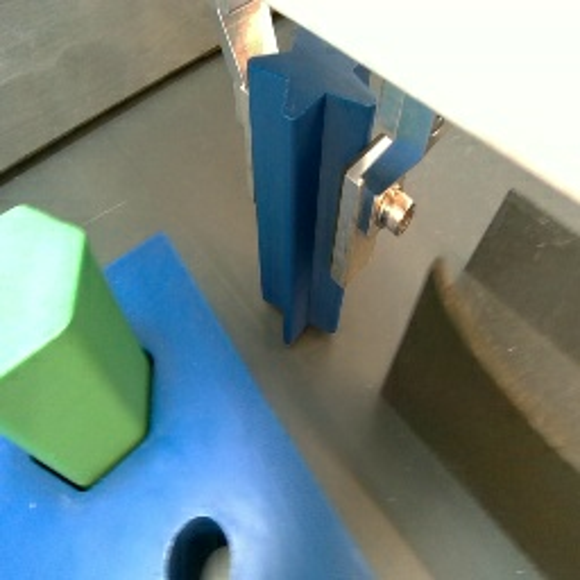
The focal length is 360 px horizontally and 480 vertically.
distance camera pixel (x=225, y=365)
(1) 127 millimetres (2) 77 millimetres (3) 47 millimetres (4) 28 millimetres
1
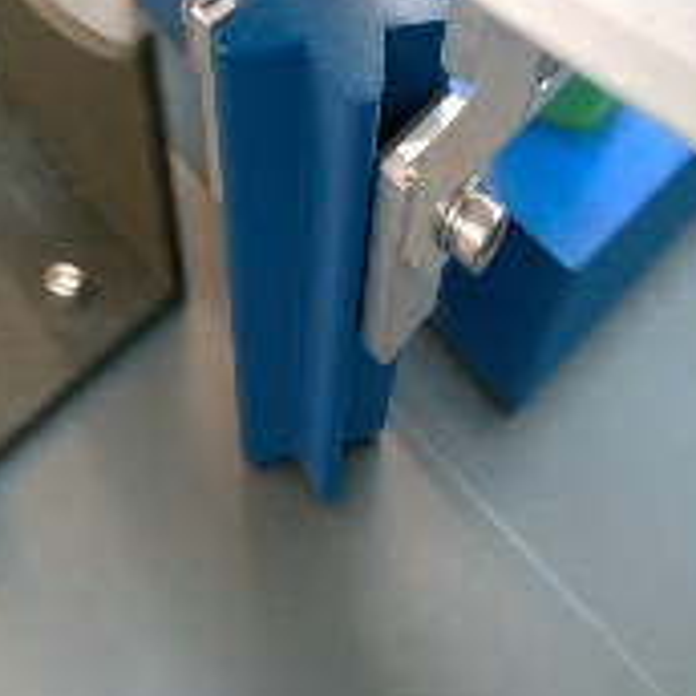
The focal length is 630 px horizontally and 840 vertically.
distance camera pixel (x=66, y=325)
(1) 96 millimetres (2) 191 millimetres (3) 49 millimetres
2
